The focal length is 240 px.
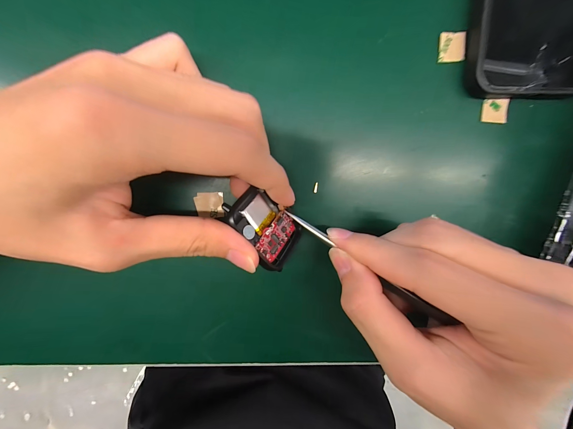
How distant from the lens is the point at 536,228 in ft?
0.515

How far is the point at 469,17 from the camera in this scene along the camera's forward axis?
140 millimetres

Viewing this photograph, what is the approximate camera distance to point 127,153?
0.251 feet

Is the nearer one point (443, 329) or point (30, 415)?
point (443, 329)

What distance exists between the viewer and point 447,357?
107 mm

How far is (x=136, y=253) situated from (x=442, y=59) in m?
0.193

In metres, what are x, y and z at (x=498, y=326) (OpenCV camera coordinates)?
(0.079, 0.042, 0.090)

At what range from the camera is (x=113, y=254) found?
96 millimetres

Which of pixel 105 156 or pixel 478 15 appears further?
pixel 478 15

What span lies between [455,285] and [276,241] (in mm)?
85

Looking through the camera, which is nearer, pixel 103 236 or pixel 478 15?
pixel 103 236

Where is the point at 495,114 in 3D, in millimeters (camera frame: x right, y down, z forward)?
(129, -62, 149)

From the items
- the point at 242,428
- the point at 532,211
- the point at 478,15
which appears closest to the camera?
the point at 478,15

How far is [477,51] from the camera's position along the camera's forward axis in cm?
13.6

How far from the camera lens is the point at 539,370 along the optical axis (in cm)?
8.7

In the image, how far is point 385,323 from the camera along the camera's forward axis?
11.2 cm

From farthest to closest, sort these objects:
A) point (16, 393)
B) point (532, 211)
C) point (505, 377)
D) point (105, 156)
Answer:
point (16, 393), point (532, 211), point (505, 377), point (105, 156)

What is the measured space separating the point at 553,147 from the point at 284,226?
176mm

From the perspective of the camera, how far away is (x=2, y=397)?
0.926 meters

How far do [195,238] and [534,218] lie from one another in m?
0.210

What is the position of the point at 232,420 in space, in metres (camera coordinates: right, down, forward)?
(-0.052, 0.197, 0.230)

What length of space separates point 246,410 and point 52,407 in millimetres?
1257
